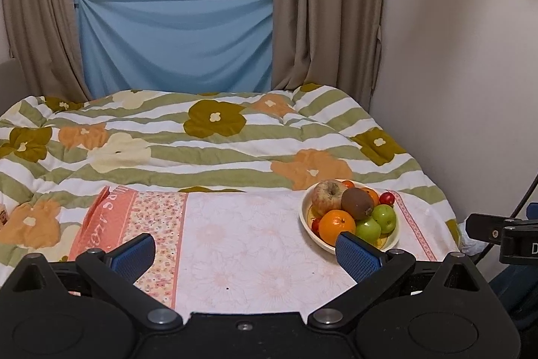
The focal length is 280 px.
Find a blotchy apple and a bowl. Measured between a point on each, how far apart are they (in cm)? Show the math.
Blotchy apple: pixel (326, 196), depth ≈ 47.9 cm
Bowl: pixel (393, 239), depth ≈ 43.4 cm
Difference in the image plane ≈ 13.9 cm
Depth difference = 47.9 - 43.4 = 4.5 cm
Straight-line distance = sqrt(difference in the image plane^2 + depth difference^2) = sqrt(13.9^2 + 4.5^2) = 14.6 cm
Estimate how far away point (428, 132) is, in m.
1.103
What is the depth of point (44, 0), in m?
0.986
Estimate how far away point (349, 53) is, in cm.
143.7
